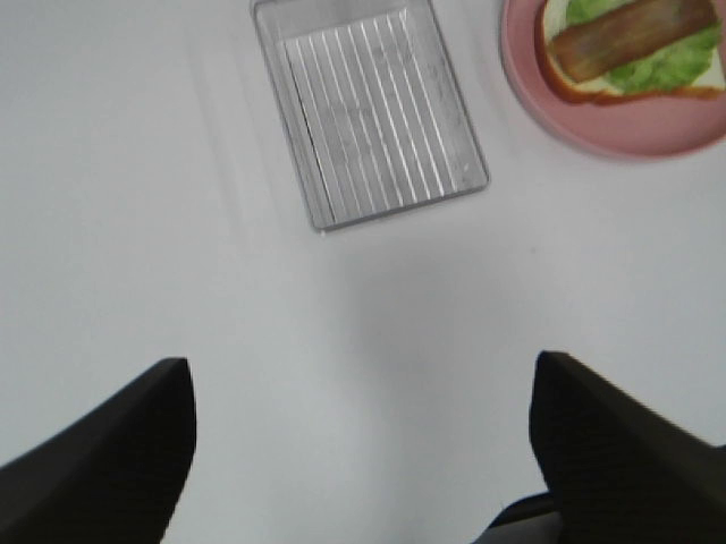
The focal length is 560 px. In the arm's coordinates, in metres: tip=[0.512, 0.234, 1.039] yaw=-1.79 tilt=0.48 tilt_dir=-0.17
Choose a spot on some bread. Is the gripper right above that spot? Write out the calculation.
Bread: at (709, 85)
Spot straight below the gripper: (361, 336)
Gap right in the picture ≈ 0.260 m
Gap up in the picture ≈ 0.194 m
Picture right, in the arm's axes = (cos(yaw), sin(yaw)) = (cos(-1.79), sin(-1.79)) = (-0.217, -0.976)
Picture up, in the arm's axes = (-sin(yaw), cos(yaw)) = (0.976, -0.217)
Move = gap right * picture right + gap up * picture up = 0.260 * (-0.217, -0.976) + 0.194 * (0.976, -0.217) = (0.133, -0.296) m
Goal = tip + move = (0.512, 0.234) + (0.133, -0.296) = (0.645, -0.062) m
Length of the move = sqrt(0.133^2 + (-0.296)^2) = 0.325 m
Lined up (within 0.02 m)? 0.325 >= 0.02, so no
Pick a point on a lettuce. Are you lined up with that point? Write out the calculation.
Lettuce: at (676, 65)
Spot straight below the gripper: (361, 336)
Gap right in the picture ≈ 0.234 m
Gap up in the picture ≈ 0.209 m
Picture right, in the arm's axes = (cos(yaw), sin(yaw)) = (cos(-1.79), sin(-1.79)) = (-0.217, -0.976)
Picture up, in the arm's axes = (-sin(yaw), cos(yaw)) = (0.976, -0.217)
Move = gap right * picture right + gap up * picture up = 0.234 * (-0.217, -0.976) + 0.209 * (0.976, -0.217) = (0.153, -0.274) m
Goal = tip + move = (0.512, 0.234) + (0.153, -0.274) = (0.665, -0.040) m
Length of the move = sqrt(0.153^2 + (-0.274)^2) = 0.314 m
Lined up (within 0.02 m)? 0.314 >= 0.02, so no
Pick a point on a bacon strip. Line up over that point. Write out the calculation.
Bacon strip: at (641, 27)
Spot straight below the gripper: (361, 336)
Gap right in the picture ≈ 0.207 m
Gap up in the picture ≈ 0.237 m
Picture right, in the arm's axes = (cos(yaw), sin(yaw)) = (cos(-1.79), sin(-1.79)) = (-0.217, -0.976)
Picture up, in the arm's axes = (-sin(yaw), cos(yaw)) = (0.976, -0.217)
Move = gap right * picture right + gap up * picture up = 0.207 * (-0.217, -0.976) + 0.237 * (0.976, -0.217) = (0.186, -0.253) m
Goal = tip + move = (0.512, 0.234) + (0.186, -0.253) = (0.698, -0.019) m
Length of the move = sqrt(0.186^2 + (-0.253)^2) = 0.314 m
Lined up before the move (within 0.02 m)? 0.314 >= 0.02, so no
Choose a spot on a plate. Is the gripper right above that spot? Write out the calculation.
Plate: at (653, 127)
Spot straight below the gripper: (361, 336)
Gap right in the picture ≈ 0.225 m
Gap up in the picture ≈ 0.167 m
Picture right, in the arm's axes = (cos(yaw), sin(yaw)) = (cos(-1.79), sin(-1.79)) = (-0.217, -0.976)
Picture up, in the arm's axes = (-sin(yaw), cos(yaw)) = (0.976, -0.217)
Move = gap right * picture right + gap up * picture up = 0.225 * (-0.217, -0.976) + 0.167 * (0.976, -0.217) = (0.114, -0.256) m
Goal = tip + move = (0.512, 0.234) + (0.114, -0.256) = (0.626, -0.022) m
Length of the move = sqrt(0.114^2 + (-0.256)^2) = 0.280 m
Lined up (within 0.02 m)? 0.280 >= 0.02, so no
